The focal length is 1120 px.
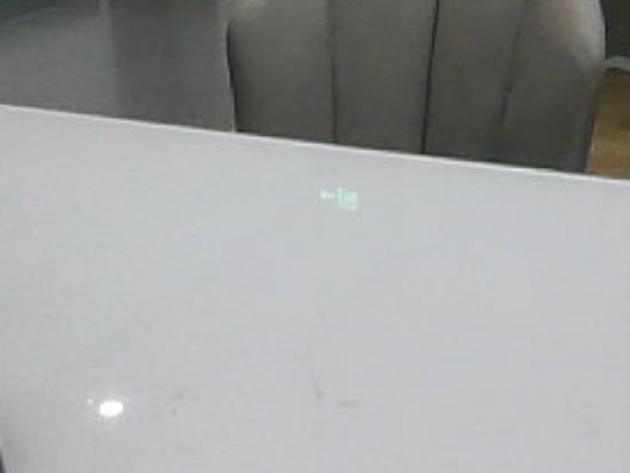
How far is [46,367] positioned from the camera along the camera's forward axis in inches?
25.19

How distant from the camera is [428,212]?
0.85m

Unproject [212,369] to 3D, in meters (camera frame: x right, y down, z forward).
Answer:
(-0.057, 0.075, 0.630)

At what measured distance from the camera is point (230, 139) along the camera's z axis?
1.02 metres

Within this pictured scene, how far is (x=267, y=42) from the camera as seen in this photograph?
143.1 centimetres

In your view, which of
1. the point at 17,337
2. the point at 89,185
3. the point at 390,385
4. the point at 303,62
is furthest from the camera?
the point at 303,62

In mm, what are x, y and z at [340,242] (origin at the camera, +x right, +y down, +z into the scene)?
(18, 4, 795)

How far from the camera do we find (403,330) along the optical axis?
66.6cm

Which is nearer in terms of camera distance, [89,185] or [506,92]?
[89,185]

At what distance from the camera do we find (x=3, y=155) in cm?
99.3

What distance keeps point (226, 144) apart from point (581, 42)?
47.2 cm

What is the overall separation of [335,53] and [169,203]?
64.4cm

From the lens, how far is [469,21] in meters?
1.41

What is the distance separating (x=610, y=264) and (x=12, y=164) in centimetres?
51.2

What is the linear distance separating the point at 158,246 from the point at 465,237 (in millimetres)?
216

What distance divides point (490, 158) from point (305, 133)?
24.5cm

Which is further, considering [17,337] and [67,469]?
[17,337]

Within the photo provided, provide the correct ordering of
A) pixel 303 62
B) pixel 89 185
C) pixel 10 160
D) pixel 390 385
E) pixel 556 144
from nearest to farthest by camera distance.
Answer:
pixel 390 385, pixel 89 185, pixel 10 160, pixel 556 144, pixel 303 62

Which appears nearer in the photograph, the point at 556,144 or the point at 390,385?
the point at 390,385

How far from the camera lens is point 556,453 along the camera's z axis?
0.54m

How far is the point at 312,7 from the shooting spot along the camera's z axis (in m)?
1.45

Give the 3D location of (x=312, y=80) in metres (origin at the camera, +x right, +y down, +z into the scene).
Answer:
(-0.002, -0.200, 1.463)

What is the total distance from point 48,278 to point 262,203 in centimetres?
18.5
